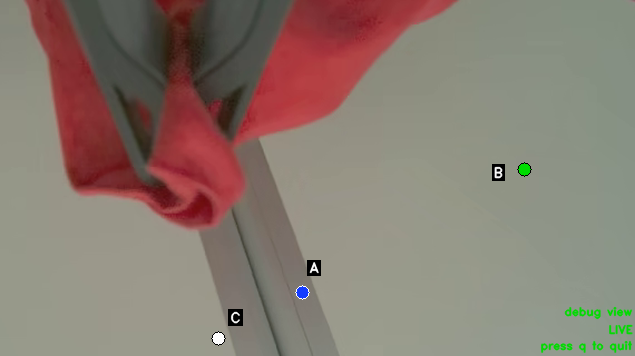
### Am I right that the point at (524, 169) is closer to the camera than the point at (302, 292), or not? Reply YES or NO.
NO

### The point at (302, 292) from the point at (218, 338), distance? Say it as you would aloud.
three inches

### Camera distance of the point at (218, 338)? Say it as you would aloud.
fourteen inches

